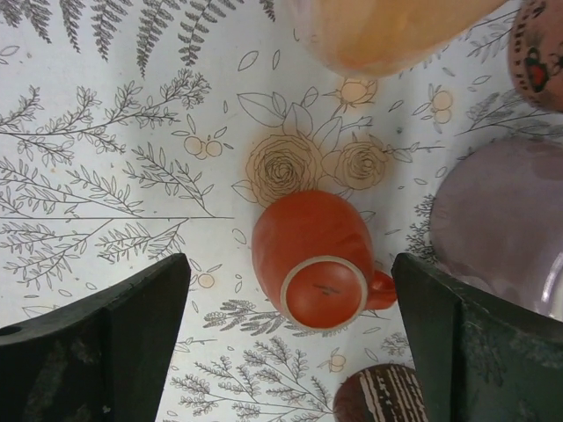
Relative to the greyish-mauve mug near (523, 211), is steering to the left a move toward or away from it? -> away from
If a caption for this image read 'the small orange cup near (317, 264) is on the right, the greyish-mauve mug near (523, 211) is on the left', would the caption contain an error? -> yes
